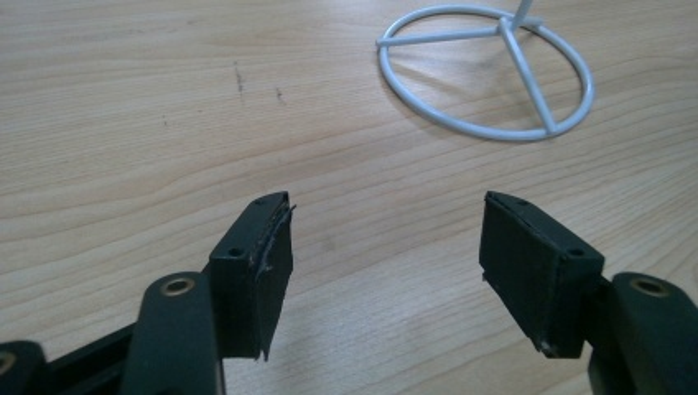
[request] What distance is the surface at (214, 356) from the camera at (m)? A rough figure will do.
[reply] It's about 0.05 m away.
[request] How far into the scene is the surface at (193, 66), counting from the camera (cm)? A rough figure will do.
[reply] Roughly 21 cm from the viewpoint.
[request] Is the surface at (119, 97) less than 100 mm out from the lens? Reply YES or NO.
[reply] NO
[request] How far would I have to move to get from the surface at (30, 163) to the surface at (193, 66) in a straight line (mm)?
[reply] About 97 mm.
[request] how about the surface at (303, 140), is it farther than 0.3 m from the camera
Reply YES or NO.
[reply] NO
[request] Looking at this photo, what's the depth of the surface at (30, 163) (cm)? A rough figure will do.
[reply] The camera is 17 cm from the surface at (30, 163).
